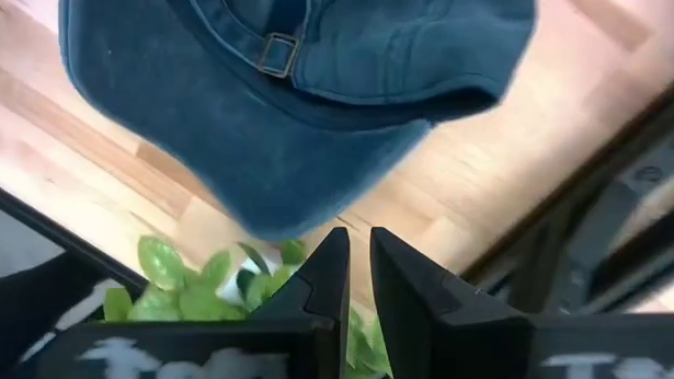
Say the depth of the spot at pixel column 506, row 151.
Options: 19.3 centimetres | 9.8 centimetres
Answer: 19.3 centimetres
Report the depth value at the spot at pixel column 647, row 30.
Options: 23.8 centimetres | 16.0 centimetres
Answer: 16.0 centimetres
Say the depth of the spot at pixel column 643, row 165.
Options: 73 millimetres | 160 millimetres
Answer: 160 millimetres
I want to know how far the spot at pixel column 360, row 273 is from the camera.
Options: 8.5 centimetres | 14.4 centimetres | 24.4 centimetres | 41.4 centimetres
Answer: 24.4 centimetres
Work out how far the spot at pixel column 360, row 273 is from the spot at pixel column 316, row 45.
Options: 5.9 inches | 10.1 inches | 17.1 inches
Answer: 5.9 inches
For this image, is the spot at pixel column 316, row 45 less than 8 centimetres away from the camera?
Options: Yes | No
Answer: No
